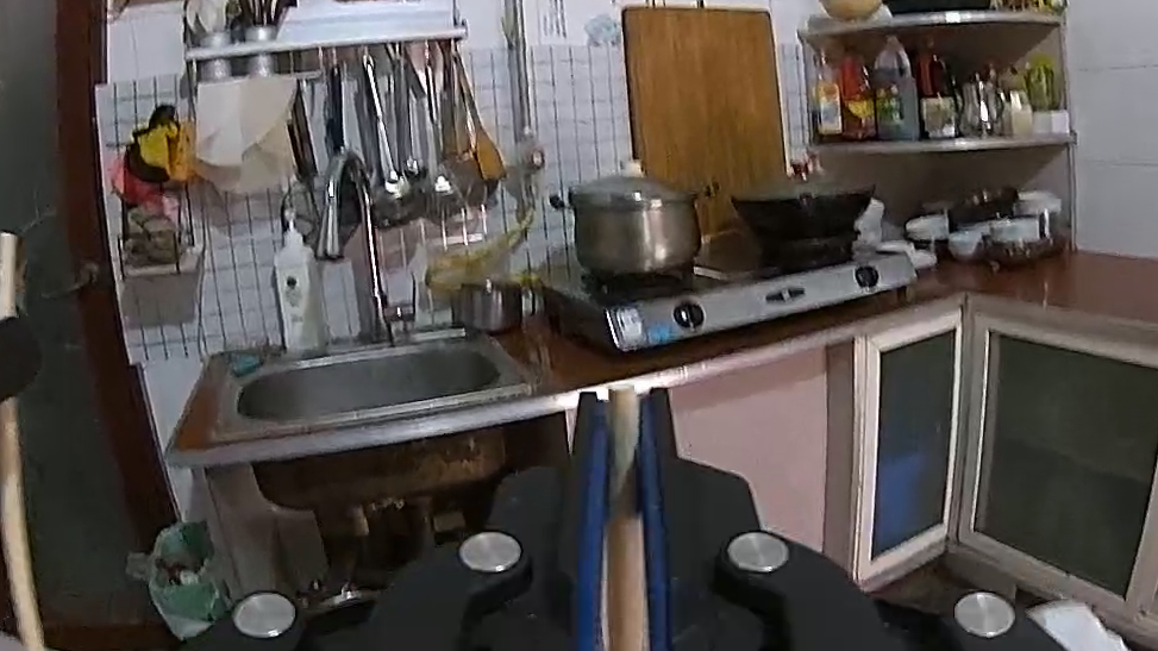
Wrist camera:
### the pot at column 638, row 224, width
0.24 m

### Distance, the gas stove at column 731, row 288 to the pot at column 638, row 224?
0.20 m

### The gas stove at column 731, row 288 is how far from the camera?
1.31 m

